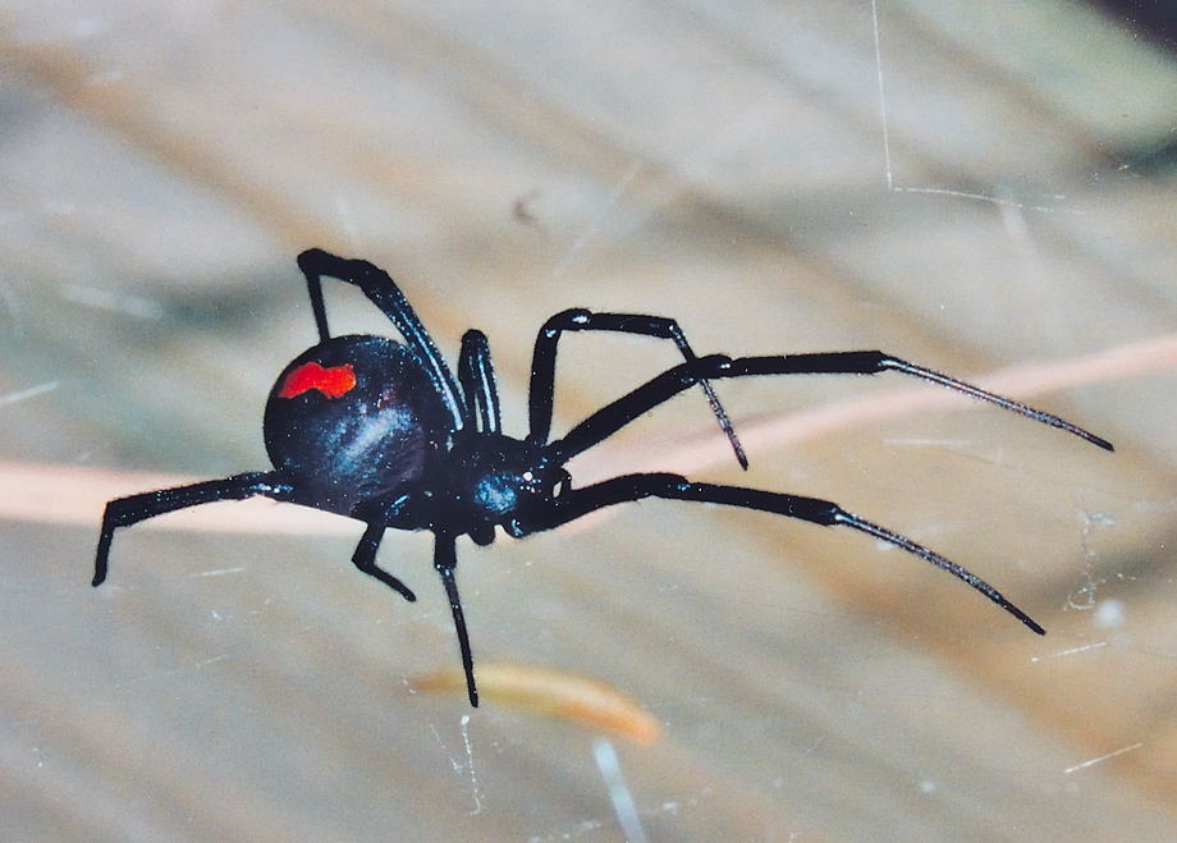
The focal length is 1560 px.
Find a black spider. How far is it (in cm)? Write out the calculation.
Pixel: (462, 449)
Opposite edges: (109, 503), (1107, 441)
Size in pixels = √((1107 − 109)² + (503 − 441)²) = 1000 px
Real size ≈ 4.3 cm
Distance = focal length × real size / size in pixels = 1560 × 4.3 / 1000 = 6.7 cm
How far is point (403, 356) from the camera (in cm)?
6.9
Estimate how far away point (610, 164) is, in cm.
7.4
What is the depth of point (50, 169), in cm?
7.3
